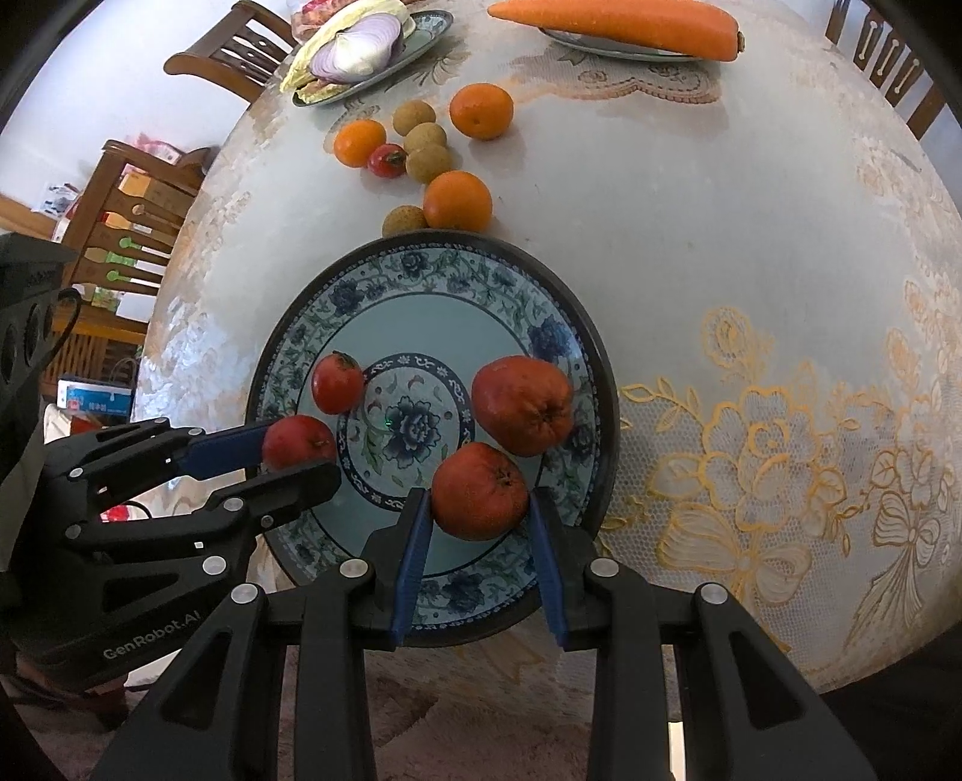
Which direction, left or right, must x grow across the image so that the reddish-orange fruit near (519,394) gets a smaller x than the tomato near (338,378)?
A: right B: left
=> B: left
Which horizontal direction in the image must a gripper holding the tomato near (338,378) go to deliver it to the reddish-orange fruit near (519,394), left or right?
A: left B: right
=> B: right
